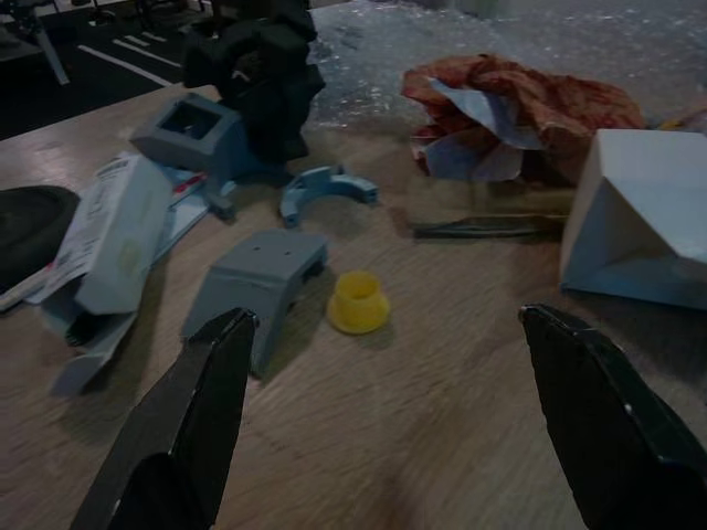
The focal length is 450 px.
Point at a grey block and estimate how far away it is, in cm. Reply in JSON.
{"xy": [260, 276], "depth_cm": 21.4}
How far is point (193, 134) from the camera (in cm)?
31.0
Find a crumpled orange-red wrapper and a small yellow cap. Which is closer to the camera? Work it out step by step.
Crumpled orange-red wrapper: at (524, 114), depth ≈ 25.8 cm
Small yellow cap: at (358, 305), depth ≈ 20.8 cm
Depths: 20.8 < 25.8
Closer to the camera: small yellow cap
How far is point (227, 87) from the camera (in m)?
0.299
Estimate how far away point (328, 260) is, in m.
0.253
